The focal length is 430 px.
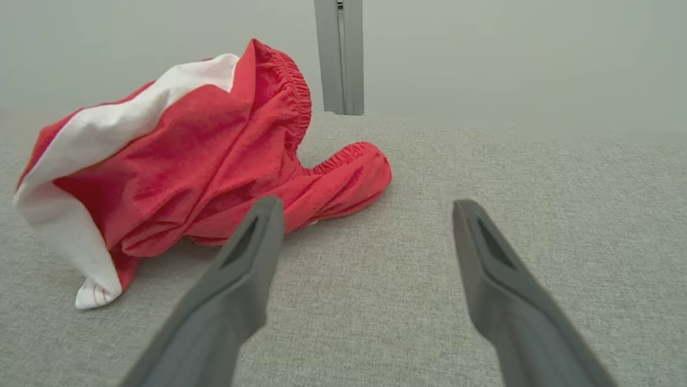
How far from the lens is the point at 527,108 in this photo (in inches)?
27.89

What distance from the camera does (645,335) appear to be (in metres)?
0.21

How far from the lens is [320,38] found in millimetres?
711

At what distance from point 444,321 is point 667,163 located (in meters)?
0.27

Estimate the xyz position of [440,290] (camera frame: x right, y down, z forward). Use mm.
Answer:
(55, 54, 241)

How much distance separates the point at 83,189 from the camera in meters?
0.23

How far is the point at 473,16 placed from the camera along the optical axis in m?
0.65

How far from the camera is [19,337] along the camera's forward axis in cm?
23.3

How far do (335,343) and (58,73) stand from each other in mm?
888

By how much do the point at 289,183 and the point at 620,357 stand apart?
0.633 feet

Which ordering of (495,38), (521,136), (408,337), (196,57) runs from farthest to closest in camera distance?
(196,57)
(495,38)
(521,136)
(408,337)

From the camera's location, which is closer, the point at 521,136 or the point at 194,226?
the point at 194,226

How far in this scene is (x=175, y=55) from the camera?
0.77 metres

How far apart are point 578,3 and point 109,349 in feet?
2.31

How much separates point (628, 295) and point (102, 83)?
0.91 m

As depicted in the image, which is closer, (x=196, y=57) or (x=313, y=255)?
(x=313, y=255)

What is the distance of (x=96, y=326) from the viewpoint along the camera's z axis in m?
0.23

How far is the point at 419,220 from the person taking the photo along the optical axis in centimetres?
29.0

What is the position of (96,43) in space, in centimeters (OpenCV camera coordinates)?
(-45.8, -27.8, 78.5)

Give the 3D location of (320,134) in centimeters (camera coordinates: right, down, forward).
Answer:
(-2.2, -5.8, 41.6)

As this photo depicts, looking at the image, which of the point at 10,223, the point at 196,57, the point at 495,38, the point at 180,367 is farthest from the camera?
the point at 196,57

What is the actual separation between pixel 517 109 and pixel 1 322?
0.71 meters
